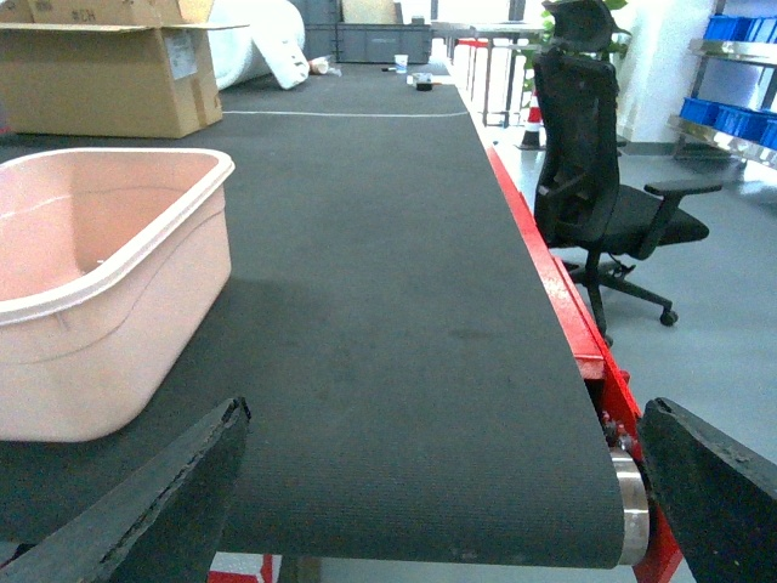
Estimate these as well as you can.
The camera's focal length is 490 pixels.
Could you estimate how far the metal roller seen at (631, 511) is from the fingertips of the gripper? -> ~12.8 in
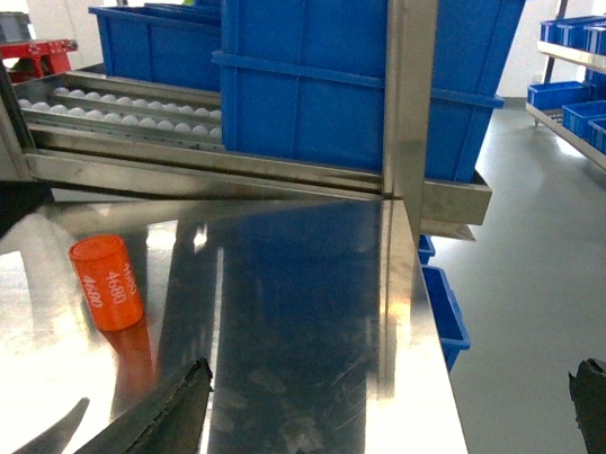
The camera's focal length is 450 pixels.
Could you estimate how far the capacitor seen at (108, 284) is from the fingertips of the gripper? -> ~15.5 in
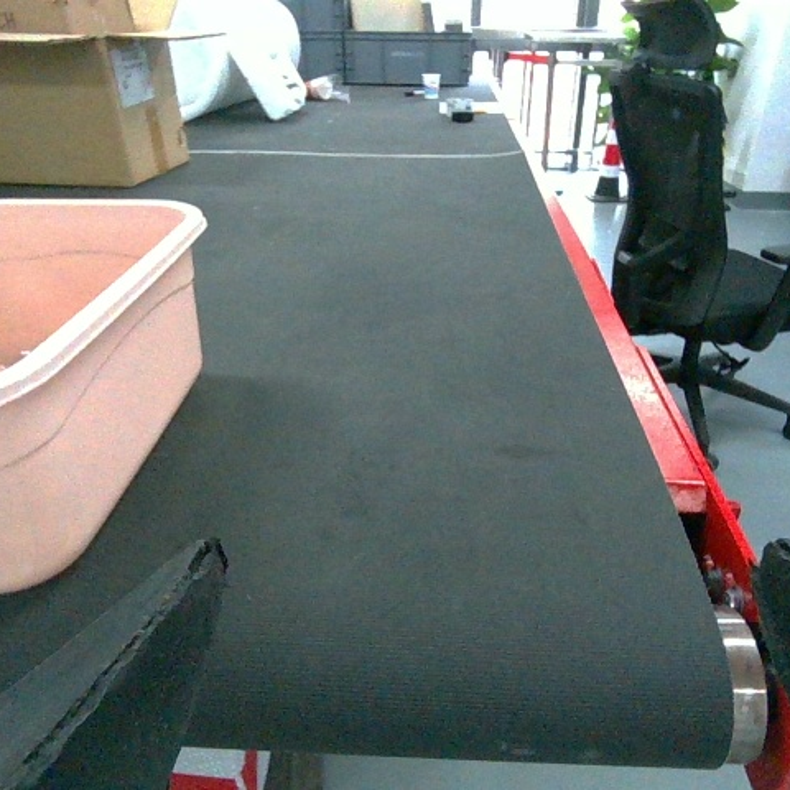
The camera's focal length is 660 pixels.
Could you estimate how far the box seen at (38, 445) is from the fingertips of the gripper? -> ~12.1 in
